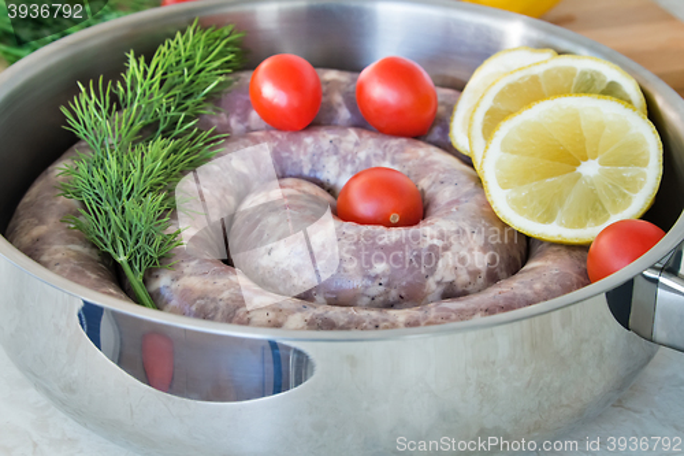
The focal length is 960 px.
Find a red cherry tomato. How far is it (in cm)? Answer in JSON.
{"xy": [380, 199], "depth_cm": 33.2}
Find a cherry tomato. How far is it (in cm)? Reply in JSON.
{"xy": [397, 97], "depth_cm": 36.5}
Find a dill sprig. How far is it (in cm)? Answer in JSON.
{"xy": [145, 145], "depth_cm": 36.4}
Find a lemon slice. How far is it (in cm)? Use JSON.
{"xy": [572, 167], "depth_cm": 32.4}
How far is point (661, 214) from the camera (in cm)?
33.5
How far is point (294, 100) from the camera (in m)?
0.366
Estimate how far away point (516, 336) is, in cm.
24.4
